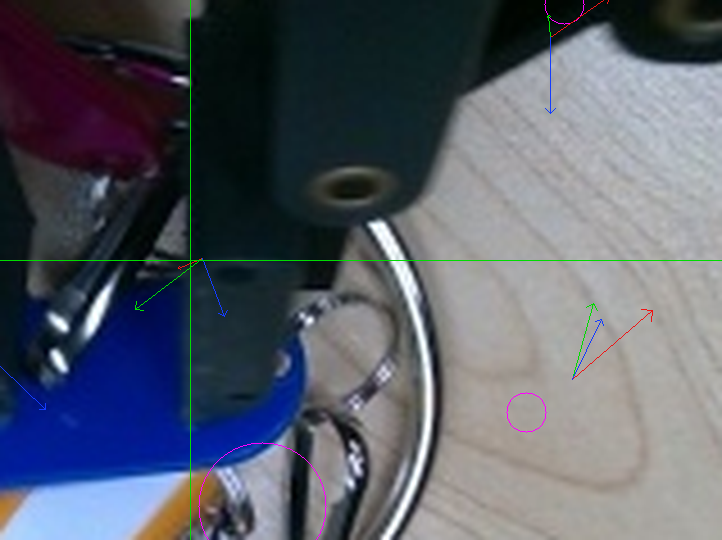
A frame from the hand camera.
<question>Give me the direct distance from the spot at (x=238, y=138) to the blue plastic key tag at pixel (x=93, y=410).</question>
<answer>Roughly 3.4 centimetres.</answer>
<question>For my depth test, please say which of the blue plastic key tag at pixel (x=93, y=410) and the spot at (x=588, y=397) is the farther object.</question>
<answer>The spot at (x=588, y=397).</answer>
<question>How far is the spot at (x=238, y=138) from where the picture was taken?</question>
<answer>Roughly 7.3 centimetres.</answer>
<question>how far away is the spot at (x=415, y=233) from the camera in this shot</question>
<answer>Roughly 11.4 centimetres.</answer>
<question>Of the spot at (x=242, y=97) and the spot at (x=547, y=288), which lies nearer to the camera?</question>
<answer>The spot at (x=242, y=97).</answer>
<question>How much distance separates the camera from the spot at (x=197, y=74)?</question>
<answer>Roughly 7.3 centimetres.</answer>
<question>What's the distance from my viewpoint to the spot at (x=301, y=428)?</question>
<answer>Roughly 11.9 centimetres.</answer>
